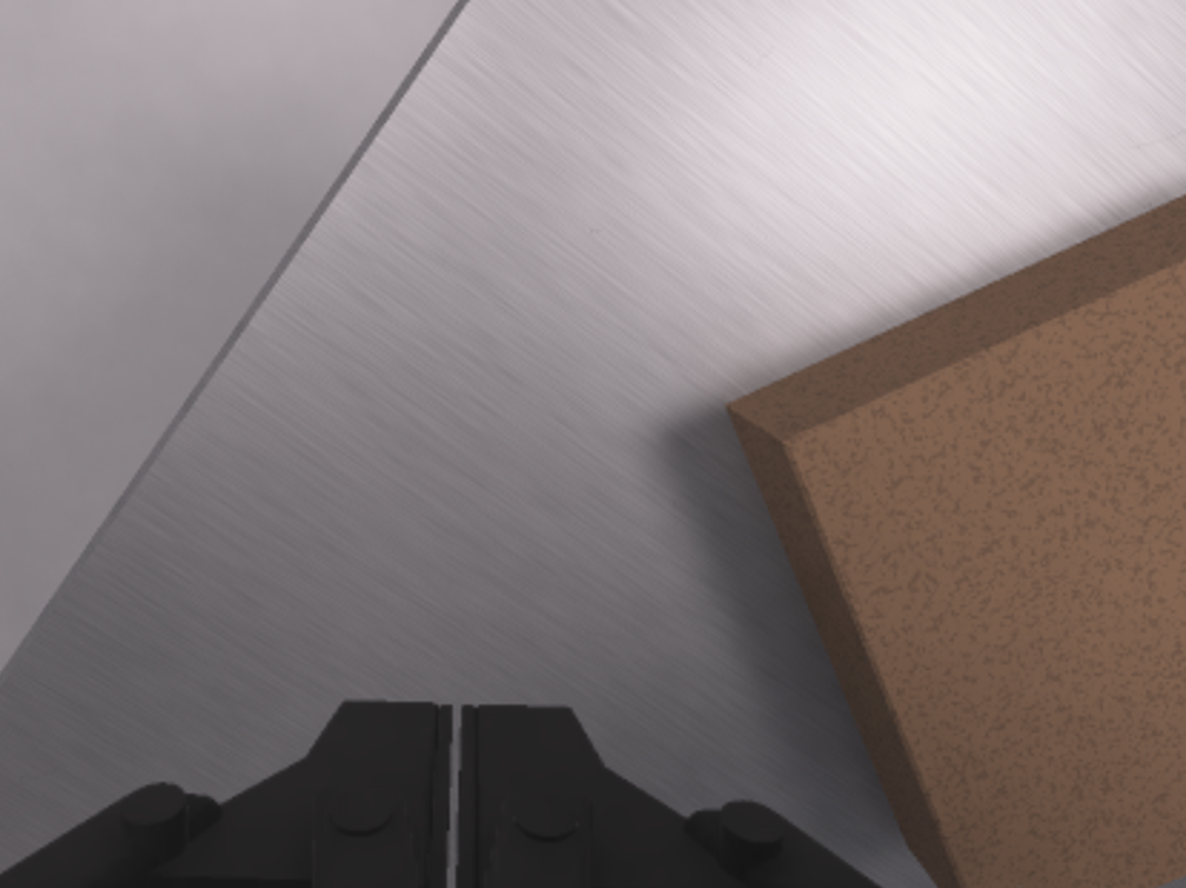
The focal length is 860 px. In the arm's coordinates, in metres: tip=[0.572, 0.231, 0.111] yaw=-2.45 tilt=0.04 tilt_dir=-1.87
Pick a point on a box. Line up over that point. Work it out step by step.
Box: pixel (1110, 545)
Where the gripper would land: (449, 470)
Error right in the image ≈ 0.119 m
Error up in the image ≈ -0.002 m
Image right, in the arm's axes = (cos(yaw), sin(yaw)) = (cos(-2.45), sin(-2.45)) = (-0.770, -0.638)
Image up, in the arm's axes = (-sin(yaw), cos(yaw)) = (0.638, -0.770)
Move = error right × image right + error up × image up = 0.119 × (-0.770, -0.638) + (-0.002) × (0.638, -0.770) = (-0.093, -0.074) m
Goal = tip + move = (0.572, 0.231) + (-0.093, -0.074) = (0.479, 0.157) m
Length of the move = √((-0.093)² + (-0.074)²) = 0.119 m
Lined up to begin with (within 0.02 m)? 0.119 ≥ 0.02, so no
